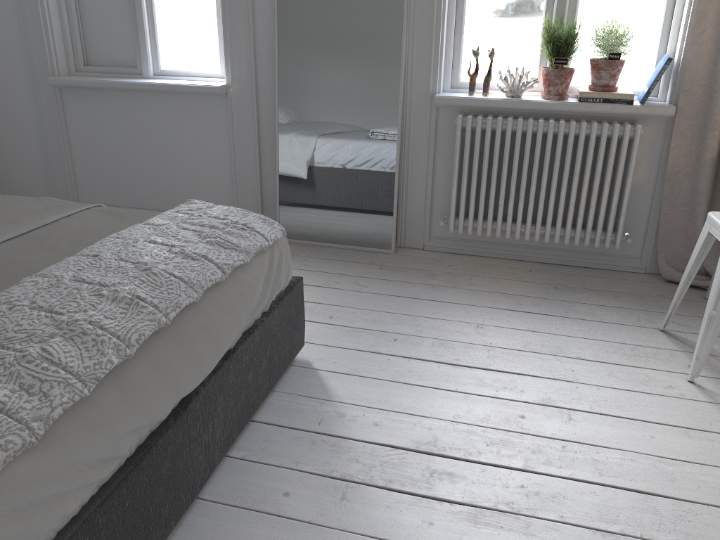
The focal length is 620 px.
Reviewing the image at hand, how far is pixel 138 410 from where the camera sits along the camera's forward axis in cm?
126

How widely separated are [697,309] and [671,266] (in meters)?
0.33

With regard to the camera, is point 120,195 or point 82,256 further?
point 120,195

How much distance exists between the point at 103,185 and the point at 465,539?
10.4 feet

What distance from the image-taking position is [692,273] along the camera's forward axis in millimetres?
2434

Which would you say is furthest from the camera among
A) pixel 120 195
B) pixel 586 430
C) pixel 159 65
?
pixel 120 195

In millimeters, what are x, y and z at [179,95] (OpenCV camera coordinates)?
(-1004, -961, 3472)

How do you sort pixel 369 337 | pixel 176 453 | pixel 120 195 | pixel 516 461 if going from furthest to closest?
1. pixel 120 195
2. pixel 369 337
3. pixel 516 461
4. pixel 176 453

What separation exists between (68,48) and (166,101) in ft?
2.31

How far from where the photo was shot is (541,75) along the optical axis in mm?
3038

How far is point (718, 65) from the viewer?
8.66 ft

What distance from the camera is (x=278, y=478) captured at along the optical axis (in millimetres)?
1717

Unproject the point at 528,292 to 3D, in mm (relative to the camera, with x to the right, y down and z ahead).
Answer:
(781, 113, 2890)

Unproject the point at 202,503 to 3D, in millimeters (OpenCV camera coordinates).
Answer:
(-412, 616, 1627)

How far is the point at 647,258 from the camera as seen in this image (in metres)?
3.11

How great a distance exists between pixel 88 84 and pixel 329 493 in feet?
9.31

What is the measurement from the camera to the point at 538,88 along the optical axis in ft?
10.0

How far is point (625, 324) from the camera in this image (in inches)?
103

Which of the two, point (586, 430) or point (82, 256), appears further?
point (586, 430)

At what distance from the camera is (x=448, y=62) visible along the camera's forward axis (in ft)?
10.2

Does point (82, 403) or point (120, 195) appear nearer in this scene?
point (82, 403)

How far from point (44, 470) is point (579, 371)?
1791 mm

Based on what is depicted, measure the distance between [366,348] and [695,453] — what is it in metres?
1.13
